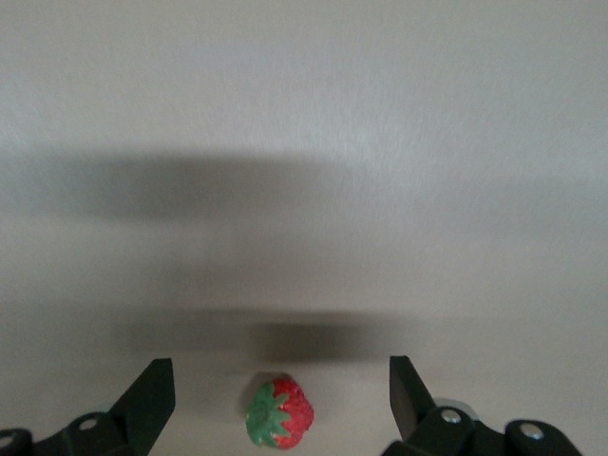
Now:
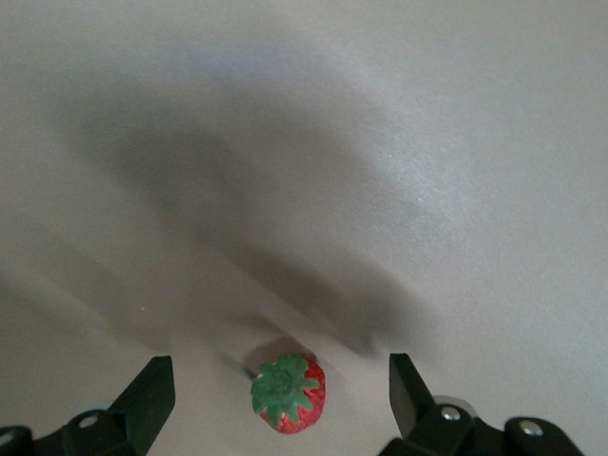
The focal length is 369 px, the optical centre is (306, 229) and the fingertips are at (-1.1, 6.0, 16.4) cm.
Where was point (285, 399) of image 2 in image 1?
[268, 424]
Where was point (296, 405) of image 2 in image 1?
[279, 422]
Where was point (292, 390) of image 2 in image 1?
[269, 413]
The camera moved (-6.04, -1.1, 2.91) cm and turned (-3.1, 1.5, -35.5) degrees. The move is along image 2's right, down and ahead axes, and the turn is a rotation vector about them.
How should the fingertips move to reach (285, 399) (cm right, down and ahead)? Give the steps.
In image 1: (268, 424)
Lens distortion: small
Without the rotation = (268, 424) rotated by (3.1, -1.5, 35.5) degrees = (161, 342)
Disparity in x = 161 - 285 = -124 px
Pixels from centre = 161 - 306 = -145 px
Depth = (focal length · move right - pixels from centre · move ahead) / disparity = (369 · (-6.04) - (-145) · 2.91) / (-124) = (-2228.76 - (-421.95)) / (-124) = -1806.81 / (-124) = 14.6 cm
Right of the camera = (x - centre x) · depth / focal length = (285 - 306) · 14.6 / 369 = -0.8 cm
Down from the camera = (y - centre y) · depth / focal length = (399 - 229) · 14.6 / 369 = 6.7 cm
From the fingertips = (right, down, depth) - fingertips = (-0.8, 6.7, 14.6) - (-1.1, 6.0, 16.4) = (0.3, 0.7, -1.8) cm
Between the fingers? yes
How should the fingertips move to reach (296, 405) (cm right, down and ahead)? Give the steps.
In image 1: (279, 422)
Lens distortion: small
Without the rotation = (279, 422) rotated by (3.1, -1.5, 35.5) degrees = (171, 347)
Disparity in x = 171 - 296 = -125 px
Pixels from centre = 171 - 306 = -135 px
Depth = (focal length · move right - pixels from centre · move ahead) / disparity = (369 · (-6.04) - (-135) · 2.91) / (-125) = (-2228.76 - (-392.85)) / (-125) = -1835.91 / (-125) = 14.7 cm
Right of the camera = (x - centre x) · depth / focal length = (296 - 306) · 14.7 / 369 = -0.4 cm
Down from the camera = (y - centre y) · depth / focal length = (405 - 229) · 14.7 / 369 = 7.0 cm
From the fingertips = (right, down, depth) - fingertips = (-0.4, 7.0, 14.7) - (-1.1, 6.0, 16.4) = (0.7, 1.0, -1.7) cm
Between the fingers? yes
